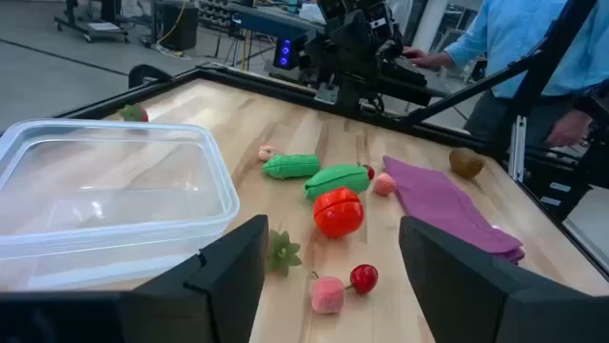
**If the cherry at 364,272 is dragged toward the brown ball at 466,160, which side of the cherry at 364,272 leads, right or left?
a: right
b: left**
a: right

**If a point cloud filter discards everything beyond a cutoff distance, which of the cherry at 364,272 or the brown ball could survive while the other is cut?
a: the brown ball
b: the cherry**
b: the cherry

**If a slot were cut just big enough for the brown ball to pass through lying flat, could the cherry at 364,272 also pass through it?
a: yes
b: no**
a: yes

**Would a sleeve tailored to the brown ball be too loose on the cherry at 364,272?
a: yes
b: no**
a: yes

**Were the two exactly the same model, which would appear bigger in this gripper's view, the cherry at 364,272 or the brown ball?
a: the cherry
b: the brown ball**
a: the cherry

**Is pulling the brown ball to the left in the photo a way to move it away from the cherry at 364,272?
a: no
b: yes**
a: no

